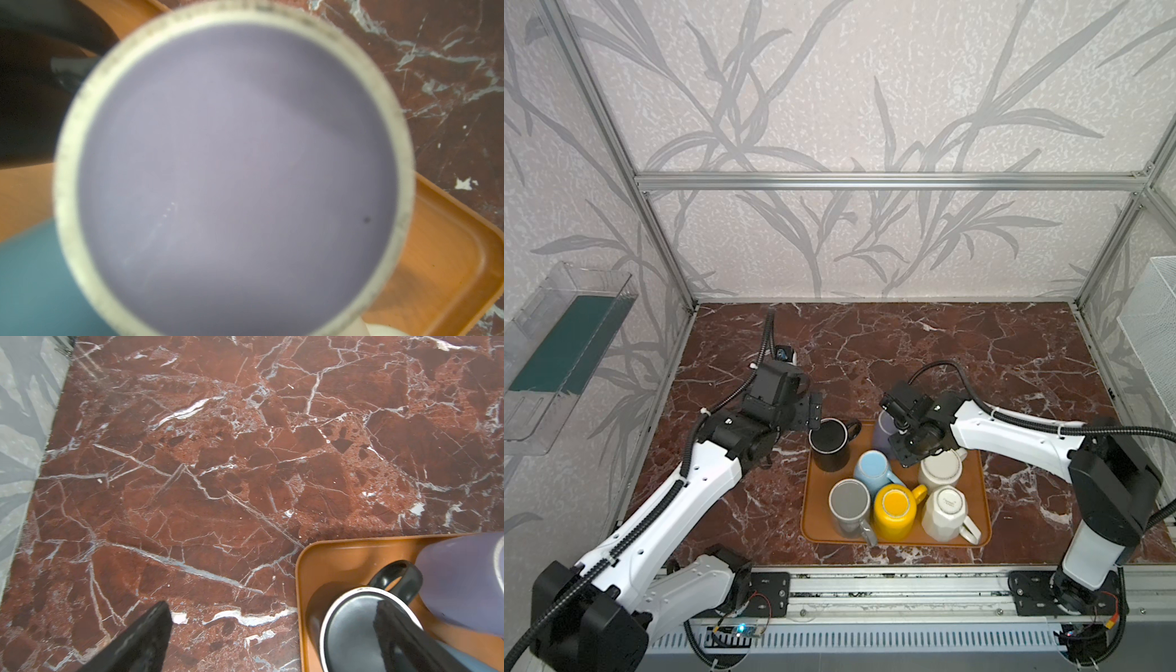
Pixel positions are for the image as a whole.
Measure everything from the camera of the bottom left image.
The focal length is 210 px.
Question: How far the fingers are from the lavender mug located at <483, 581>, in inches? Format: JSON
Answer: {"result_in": 7.7}

